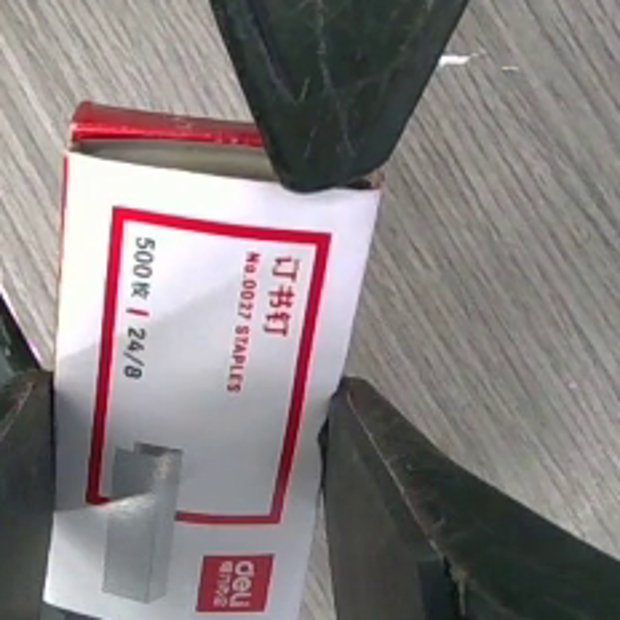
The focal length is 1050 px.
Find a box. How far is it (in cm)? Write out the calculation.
Location: (209, 281)
Edges: (56, 353), (330, 399)
Span in pixels = sqrt((330 - 56)**2 + (399 - 353)**2) = 278 px
Real span ~ 3.6 cm
Distance from the camera = focal length * real span / span in pixels = 1050 * 3.6 / 278 = 13.6 cm
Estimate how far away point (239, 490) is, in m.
0.141
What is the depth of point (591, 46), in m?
0.225
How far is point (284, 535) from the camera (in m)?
0.144
